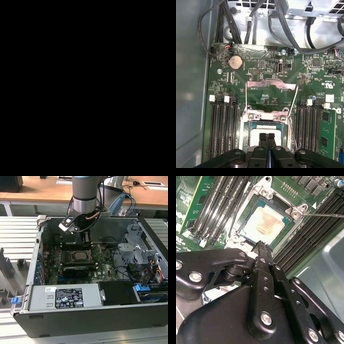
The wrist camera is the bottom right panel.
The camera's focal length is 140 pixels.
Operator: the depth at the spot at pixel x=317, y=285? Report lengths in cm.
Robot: approximately 18.4 cm
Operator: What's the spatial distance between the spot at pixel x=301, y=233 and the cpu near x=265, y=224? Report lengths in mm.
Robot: approximately 51 mm
